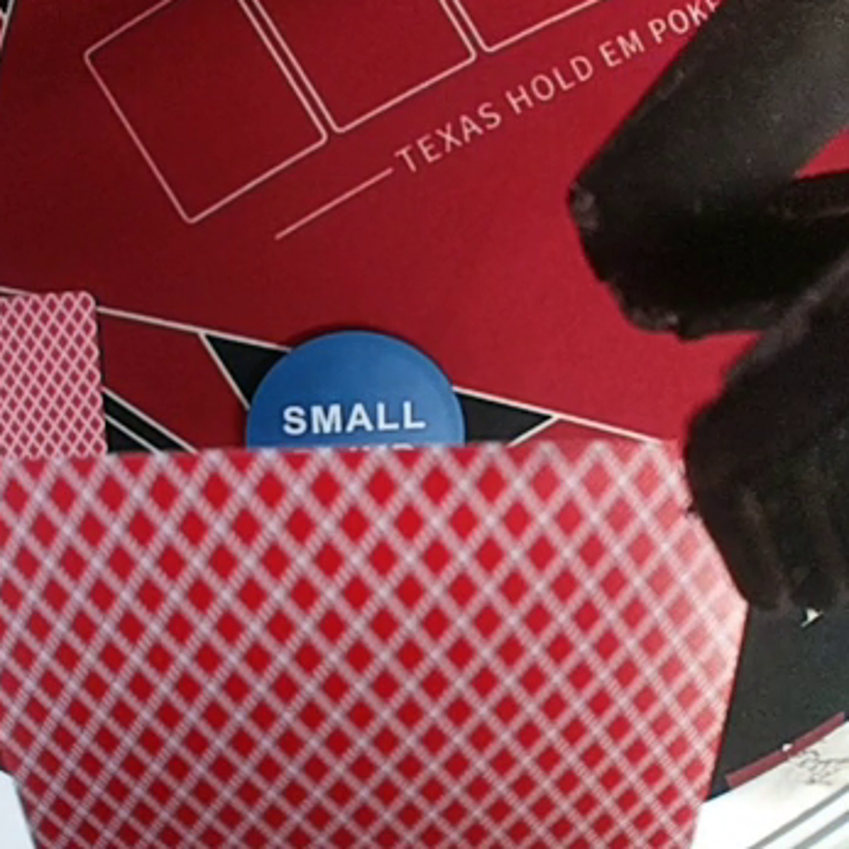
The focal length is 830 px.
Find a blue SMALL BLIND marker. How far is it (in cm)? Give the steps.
Location: (353, 390)
Opposite edges: (258, 389), (453, 389)
Span in pixels = 453 - 258 = 195 px
True span ≈ 4.3 cm
Distance from the camera = focal length * true span / span in pixels = 830 * 4.3 / 195 = 18.3 cm
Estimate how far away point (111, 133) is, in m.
0.16
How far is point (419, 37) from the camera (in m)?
0.16
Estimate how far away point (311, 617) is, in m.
0.06
